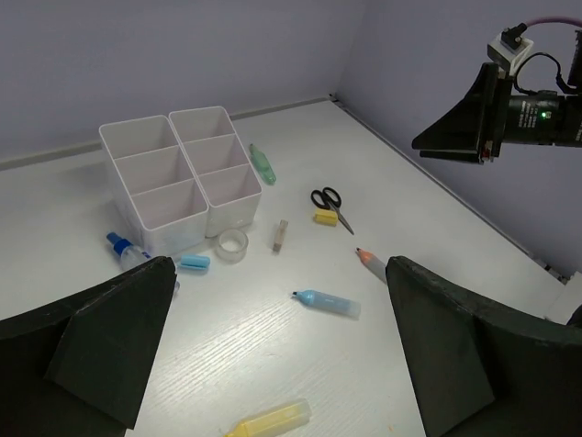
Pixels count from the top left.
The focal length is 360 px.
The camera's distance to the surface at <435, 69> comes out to 798 millimetres.
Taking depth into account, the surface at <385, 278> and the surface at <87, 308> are 536 millimetres apart.
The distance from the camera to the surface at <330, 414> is 422 millimetres.
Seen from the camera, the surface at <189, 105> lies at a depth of 751 millimetres.
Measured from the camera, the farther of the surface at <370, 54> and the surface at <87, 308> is the surface at <370, 54>.
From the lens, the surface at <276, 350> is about 460 millimetres away.
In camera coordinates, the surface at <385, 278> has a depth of 580 millimetres.
